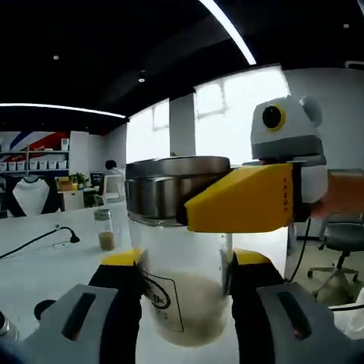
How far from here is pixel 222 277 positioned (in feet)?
0.249

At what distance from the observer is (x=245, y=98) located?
6.994 ft

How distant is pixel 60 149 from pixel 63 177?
2.209 m

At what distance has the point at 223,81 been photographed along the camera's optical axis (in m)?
2.329

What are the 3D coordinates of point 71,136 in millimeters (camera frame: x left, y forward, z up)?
(3484, 3989, 1422)

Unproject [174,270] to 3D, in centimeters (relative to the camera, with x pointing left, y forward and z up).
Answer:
(0.4, 7.0, -4.4)

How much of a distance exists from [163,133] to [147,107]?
0.877 meters

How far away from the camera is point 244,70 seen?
6.549ft

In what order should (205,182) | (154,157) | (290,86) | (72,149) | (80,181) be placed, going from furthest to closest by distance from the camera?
(72,149) > (154,157) > (80,181) > (290,86) > (205,182)

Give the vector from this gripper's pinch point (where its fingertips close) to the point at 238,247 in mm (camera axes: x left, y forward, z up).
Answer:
(-164, 299, -144)

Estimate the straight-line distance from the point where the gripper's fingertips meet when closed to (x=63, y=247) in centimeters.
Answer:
49.0

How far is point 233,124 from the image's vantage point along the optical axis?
2.334 m

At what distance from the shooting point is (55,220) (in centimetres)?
63.0

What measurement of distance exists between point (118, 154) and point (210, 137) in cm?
300.1

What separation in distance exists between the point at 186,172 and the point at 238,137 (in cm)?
249.0

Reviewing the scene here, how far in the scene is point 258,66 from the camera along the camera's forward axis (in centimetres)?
183.3

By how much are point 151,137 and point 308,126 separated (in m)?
3.672

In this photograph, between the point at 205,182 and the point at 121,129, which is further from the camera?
the point at 121,129

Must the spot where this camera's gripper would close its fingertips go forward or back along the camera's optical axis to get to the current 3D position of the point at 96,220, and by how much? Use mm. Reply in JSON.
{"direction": "forward", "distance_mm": 276}

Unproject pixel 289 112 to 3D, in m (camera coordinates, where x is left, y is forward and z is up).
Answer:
(-0.096, 0.109, 0.062)

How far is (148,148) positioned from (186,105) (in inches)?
54.71

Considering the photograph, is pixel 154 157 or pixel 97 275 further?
pixel 154 157

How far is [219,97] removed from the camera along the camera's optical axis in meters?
2.430

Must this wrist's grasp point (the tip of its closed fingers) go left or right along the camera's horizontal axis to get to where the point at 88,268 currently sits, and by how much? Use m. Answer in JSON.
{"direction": "left", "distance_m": 0.229}

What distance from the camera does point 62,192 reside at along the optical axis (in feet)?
6.919

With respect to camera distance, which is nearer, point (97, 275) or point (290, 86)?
point (97, 275)

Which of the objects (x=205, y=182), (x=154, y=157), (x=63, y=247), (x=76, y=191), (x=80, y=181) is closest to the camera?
(x=205, y=182)
